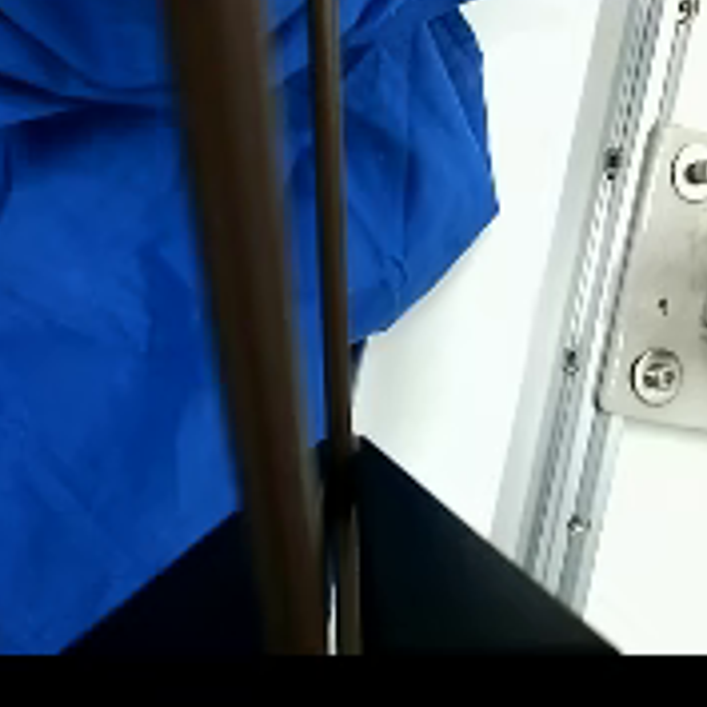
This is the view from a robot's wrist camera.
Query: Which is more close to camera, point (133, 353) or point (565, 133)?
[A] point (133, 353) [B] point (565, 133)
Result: A
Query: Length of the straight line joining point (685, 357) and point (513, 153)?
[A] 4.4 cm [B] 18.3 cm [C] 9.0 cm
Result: C
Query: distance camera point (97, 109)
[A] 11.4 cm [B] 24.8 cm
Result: B
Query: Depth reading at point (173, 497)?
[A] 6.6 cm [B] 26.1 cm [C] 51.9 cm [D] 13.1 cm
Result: B
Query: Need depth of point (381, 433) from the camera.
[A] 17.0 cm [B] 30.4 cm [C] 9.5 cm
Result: B
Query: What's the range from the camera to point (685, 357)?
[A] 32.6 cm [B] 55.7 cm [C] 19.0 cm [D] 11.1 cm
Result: A
